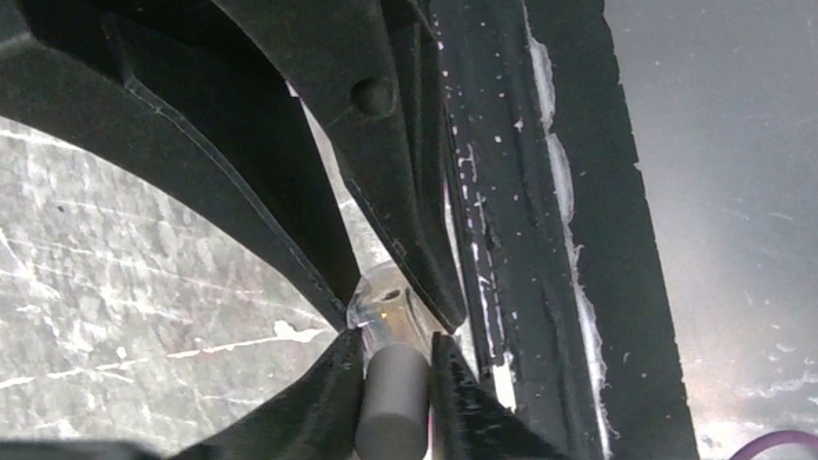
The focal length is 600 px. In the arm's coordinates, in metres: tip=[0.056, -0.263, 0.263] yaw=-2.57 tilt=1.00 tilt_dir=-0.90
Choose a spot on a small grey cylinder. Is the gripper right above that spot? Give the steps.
Small grey cylinder: pixel (391, 423)
Spot straight below the gripper: (401, 345)
Offset right in the picture ≈ 0.005 m
Offset up in the picture ≈ -0.015 m
Picture right, in the arm's axes = (cos(yaw), sin(yaw)) = (cos(-2.57), sin(-2.57)) = (-0.841, -0.541)
Picture up, in the arm's axes = (-sin(yaw), cos(yaw)) = (0.541, -0.841)
Move = offset right × picture right + offset up × picture up = 0.005 × (-0.841, -0.541) + (-0.015) × (0.541, -0.841) = (-0.012, 0.010) m
Target = tip + move = (0.056, -0.263) + (-0.012, 0.010) = (0.044, -0.253) m
Length of the move = √((-0.012)² + 0.010²) = 0.016 m
Lined up (within 0.02 m)? 0.016 < 0.02, so yes
